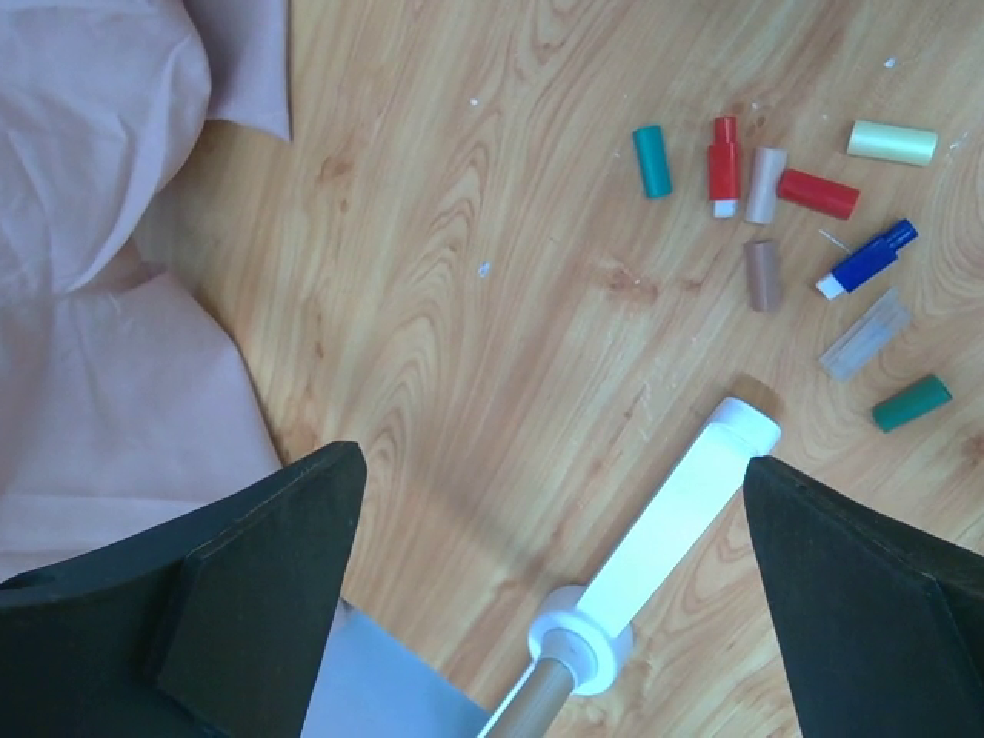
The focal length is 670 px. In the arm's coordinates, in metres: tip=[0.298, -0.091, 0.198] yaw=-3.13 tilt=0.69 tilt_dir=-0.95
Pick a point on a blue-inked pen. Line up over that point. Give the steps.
Blue-inked pen: pixel (874, 257)
Where the gripper would land: (725, 303)
Offset right in the image ~ 0.059 m
Offset up in the image ~ 0.027 m
Image right, in the arm's axes = (cos(yaw), sin(yaw)) = (cos(-3.13), sin(-3.13)) = (-1.000, -0.012)
Image up, in the arm's axes = (-sin(yaw), cos(yaw)) = (0.012, -1.000)
Move = offset right * image right + offset up * image up = 0.059 * (-1.000, -0.012) + 0.027 * (0.012, -1.000) = (-0.059, -0.028) m
Goal = tip + move = (0.298, -0.091) + (-0.059, -0.028) = (0.239, -0.119) m
Length of the move = sqrt((-0.059)**2 + (-0.028)**2) = 0.065 m
Lined up before moving (within 0.02 m)? 0.065 >= 0.02, so no
